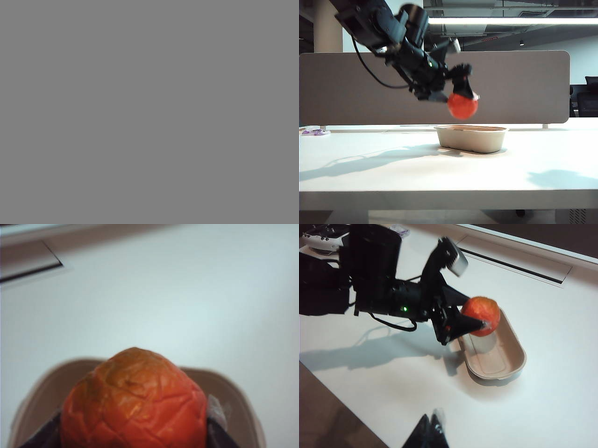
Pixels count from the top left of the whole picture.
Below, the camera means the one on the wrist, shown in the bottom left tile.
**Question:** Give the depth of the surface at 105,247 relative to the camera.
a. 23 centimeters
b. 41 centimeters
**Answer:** b

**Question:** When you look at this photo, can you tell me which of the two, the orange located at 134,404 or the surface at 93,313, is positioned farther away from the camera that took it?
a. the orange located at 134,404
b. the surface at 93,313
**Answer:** b

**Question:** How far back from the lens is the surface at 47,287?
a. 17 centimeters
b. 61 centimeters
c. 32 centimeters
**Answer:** c

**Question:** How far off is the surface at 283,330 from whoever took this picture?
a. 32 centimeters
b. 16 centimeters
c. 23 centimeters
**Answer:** a

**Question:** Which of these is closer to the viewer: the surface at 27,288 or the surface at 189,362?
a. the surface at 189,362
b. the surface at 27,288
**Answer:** a

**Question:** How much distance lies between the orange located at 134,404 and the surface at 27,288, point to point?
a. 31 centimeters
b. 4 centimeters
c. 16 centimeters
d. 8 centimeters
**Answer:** a

